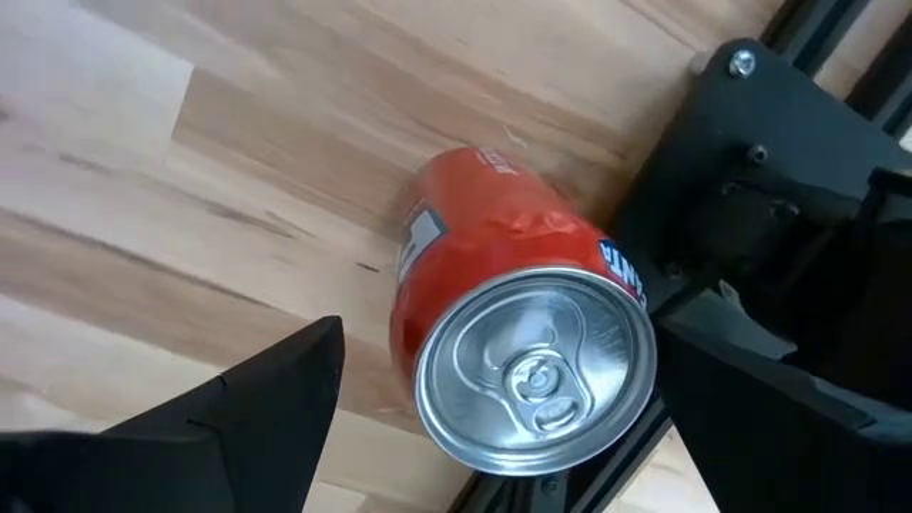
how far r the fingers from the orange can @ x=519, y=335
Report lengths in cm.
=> Roughly 0.7cm.
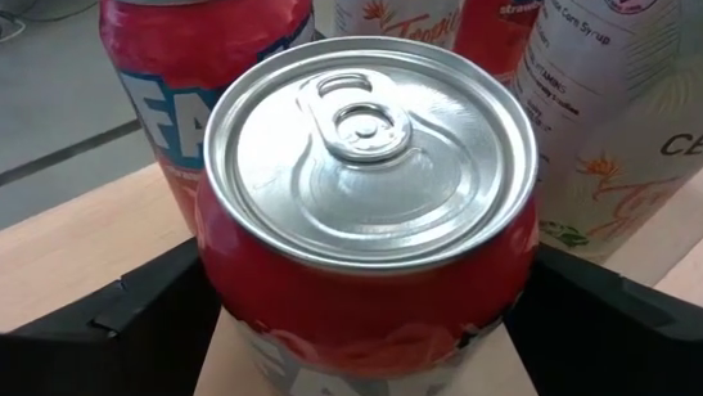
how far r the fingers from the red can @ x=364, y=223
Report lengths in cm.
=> Roughly 4.8cm.
